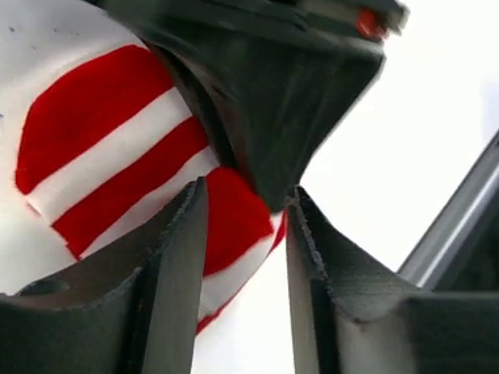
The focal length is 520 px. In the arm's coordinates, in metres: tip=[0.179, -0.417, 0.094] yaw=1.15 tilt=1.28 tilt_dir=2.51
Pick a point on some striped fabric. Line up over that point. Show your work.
Striped fabric: at (112, 144)
Going straight down, the gripper lands at: (139, 228)
Error right in the picture ≈ -0.019 m
Error up in the picture ≈ 0.030 m
Picture right, in the arm's axes = (cos(yaw), sin(yaw)) = (cos(1.15), sin(1.15)) = (0.408, 0.913)
Picture up, in the arm's axes = (-sin(yaw), cos(yaw)) = (-0.913, 0.408)
Move = error right × picture right + error up × picture up = -0.019 × (0.408, 0.913) + 0.030 × (-0.913, 0.408) = (-0.035, -0.005) m
Target = tip + move = (0.179, -0.417) + (-0.035, -0.005) = (0.144, -0.422) m
Length of the move = √((-0.035)² + (-0.005)²) = 0.035 m
Lined up before moving (within 0.02 m)? 0.035 ≥ 0.02, so no
